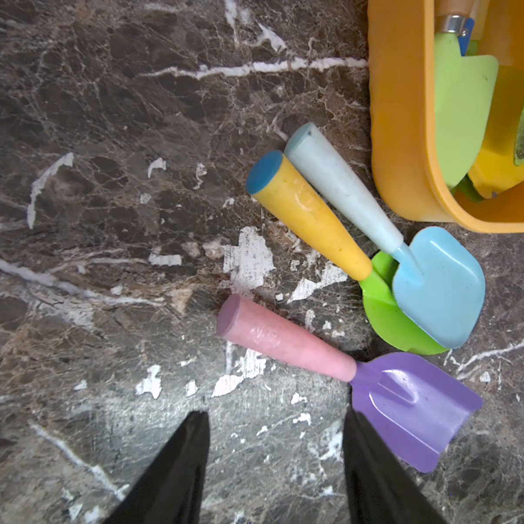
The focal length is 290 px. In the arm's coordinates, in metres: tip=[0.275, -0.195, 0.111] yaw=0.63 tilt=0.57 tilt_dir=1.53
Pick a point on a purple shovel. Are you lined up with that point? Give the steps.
Purple shovel: pixel (417, 405)
Where the gripper would land: (218, 341)
Offset right in the picture: about 0.139 m
Offset up in the picture: about -0.052 m
Picture right, in the arm's axes = (cos(yaw), sin(yaw)) = (cos(0.63), sin(0.63)) = (0.808, 0.589)
Picture up, in the arm's axes = (-sin(yaw), cos(yaw)) = (-0.589, 0.808)
Move = offset right * picture right + offset up * picture up = 0.139 * (0.808, 0.589) + (-0.052) * (-0.589, 0.808) = (0.143, 0.040) m
New position = tip + move = (0.275, -0.195) + (0.143, 0.040) = (0.418, -0.155) m
Length of the move = sqrt(0.143^2 + 0.040^2) = 0.148 m
Lined up (within 0.02 m)? 0.148 >= 0.02, so no
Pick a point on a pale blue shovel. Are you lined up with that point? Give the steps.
Pale blue shovel: pixel (438, 280)
Where the gripper would land: (218, 341)
Offset right in the picture: about 0.167 m
Offset up in the picture: about 0.032 m
Picture right, in the arm's axes = (cos(yaw), sin(yaw)) = (cos(0.63), sin(0.63)) = (0.808, 0.589)
Picture up, in the arm's axes = (-sin(yaw), cos(yaw)) = (-0.589, 0.808)
Move = offset right * picture right + offset up * picture up = 0.167 * (0.808, 0.589) + 0.032 * (-0.589, 0.808) = (0.116, 0.124) m
New position = tip + move = (0.275, -0.195) + (0.116, 0.124) = (0.391, -0.071) m
Length of the move = sqrt(0.116^2 + 0.124^2) = 0.170 m
Lined up (within 0.02 m)? 0.170 >= 0.02, so no
